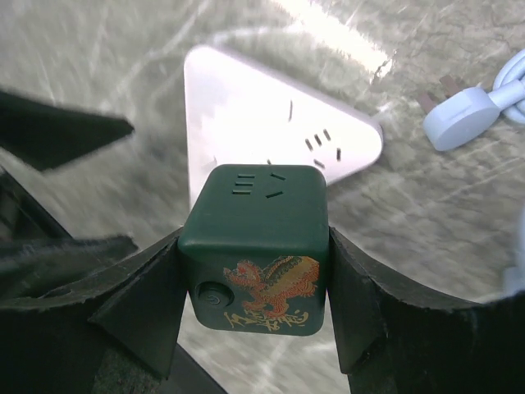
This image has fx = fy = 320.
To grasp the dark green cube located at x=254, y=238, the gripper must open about 5.4 centimeters.
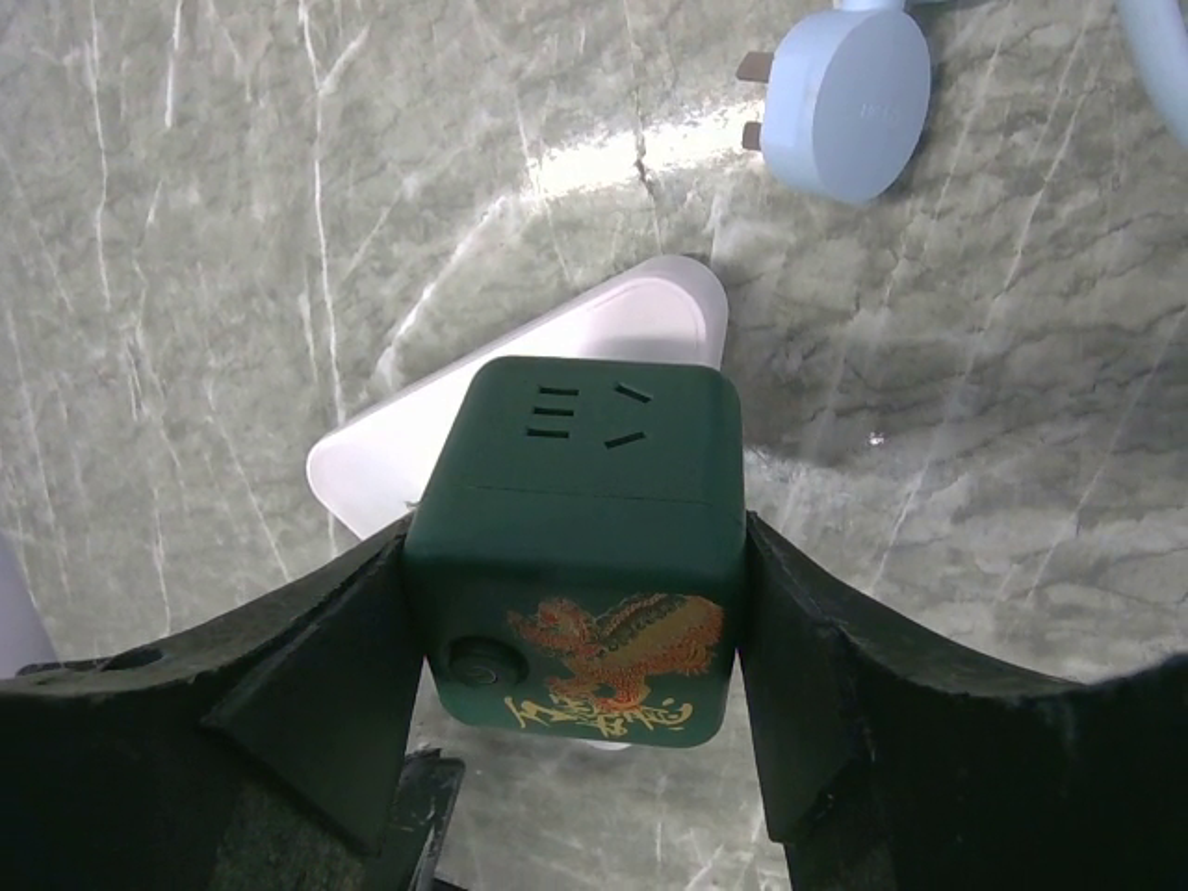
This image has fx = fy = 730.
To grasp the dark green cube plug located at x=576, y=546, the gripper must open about 5.4 centimeters.
